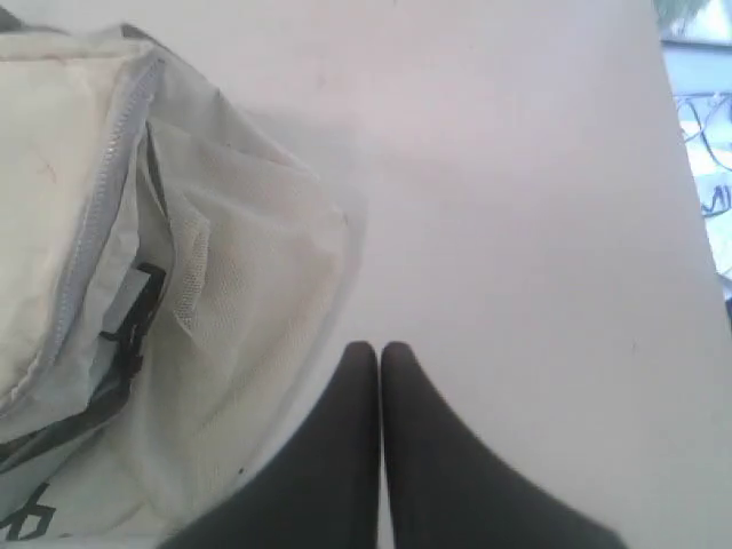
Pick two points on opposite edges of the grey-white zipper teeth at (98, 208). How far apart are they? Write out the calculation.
Actual span: about 19.1 cm
Edge pixels: (19, 401), (160, 59)
Apparent span = sqrt((160 - 19)^2 + (401 - 59)^2) = 370 px
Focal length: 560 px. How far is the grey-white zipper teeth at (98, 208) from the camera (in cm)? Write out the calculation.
Distance = focal length * actual span / apparent span = 560 * 19.1 / 370 = 28.9 cm
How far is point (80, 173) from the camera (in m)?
0.29
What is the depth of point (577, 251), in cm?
46.3
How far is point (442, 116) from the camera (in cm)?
52.3
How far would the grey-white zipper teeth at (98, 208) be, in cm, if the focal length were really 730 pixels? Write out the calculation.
Distance = focal length * actual span / apparent span = 730 * 19.1 / 370 = 37.7 cm
